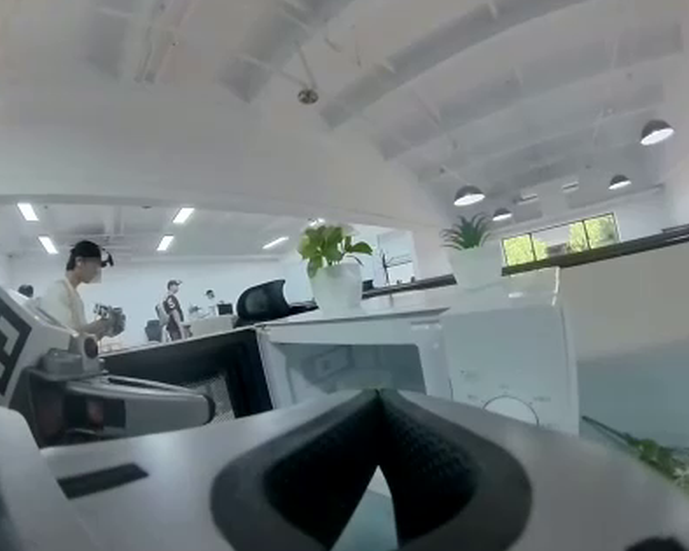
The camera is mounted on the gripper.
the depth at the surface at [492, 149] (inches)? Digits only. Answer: 156.4
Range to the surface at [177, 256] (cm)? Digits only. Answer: 494.9
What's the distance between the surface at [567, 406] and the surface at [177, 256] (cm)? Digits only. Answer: 596.9
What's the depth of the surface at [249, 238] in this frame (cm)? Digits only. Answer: 541.8
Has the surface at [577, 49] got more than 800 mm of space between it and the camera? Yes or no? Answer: Yes.
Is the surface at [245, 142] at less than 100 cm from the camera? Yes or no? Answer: No.
